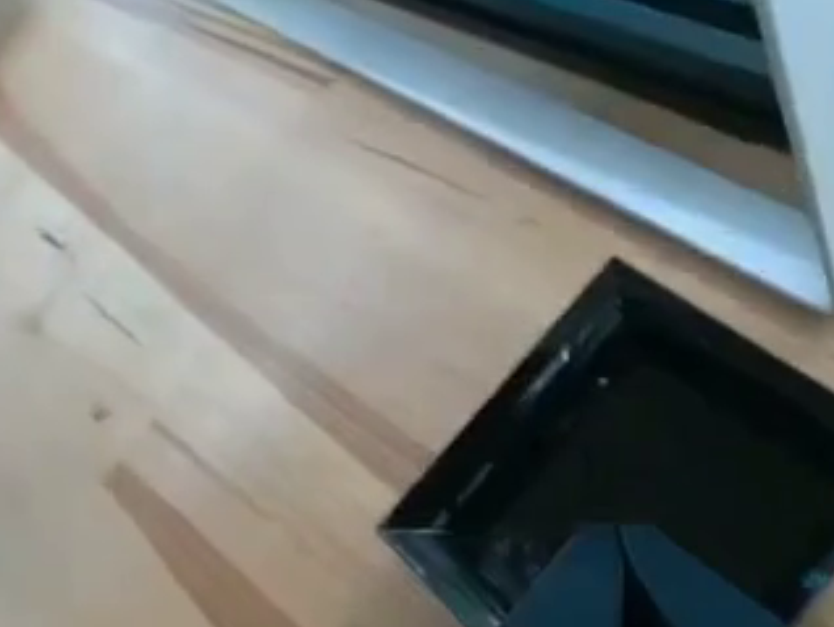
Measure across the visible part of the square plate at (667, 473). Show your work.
True size ≈ 6.2 cm
Edges: (506, 379), (784, 615)
Apparent size = √((784 - 506)² + (615 - 379)²) = 365 px
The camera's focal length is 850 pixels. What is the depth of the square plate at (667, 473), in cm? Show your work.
Depth = focal length × true size / apparent size = 850 × 6.2 / 365 = 14.4 cm
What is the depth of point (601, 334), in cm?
15.5
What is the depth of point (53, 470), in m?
0.208
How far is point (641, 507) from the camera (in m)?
0.144
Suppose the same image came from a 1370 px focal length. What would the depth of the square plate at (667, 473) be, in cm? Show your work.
Depth = focal length × true size / apparent size = 1370 × 6.2 / 365 = 23.3 cm
